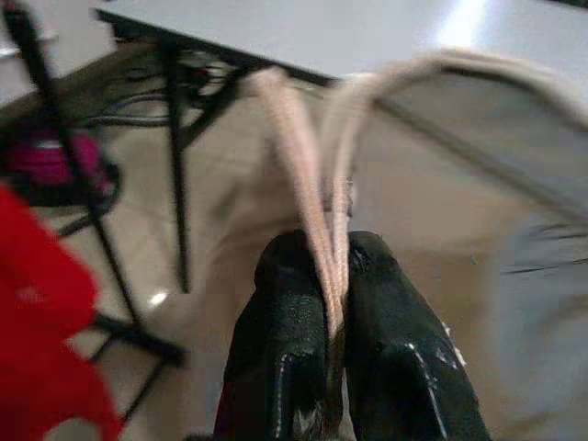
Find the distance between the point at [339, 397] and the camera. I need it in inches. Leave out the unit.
2.7

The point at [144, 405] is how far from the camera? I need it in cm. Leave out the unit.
78.2

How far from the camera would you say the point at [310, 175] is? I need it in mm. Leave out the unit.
76

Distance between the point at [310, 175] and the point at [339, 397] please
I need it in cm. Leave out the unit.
4.2

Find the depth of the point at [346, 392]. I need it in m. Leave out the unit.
0.072

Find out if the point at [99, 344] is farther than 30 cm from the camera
yep

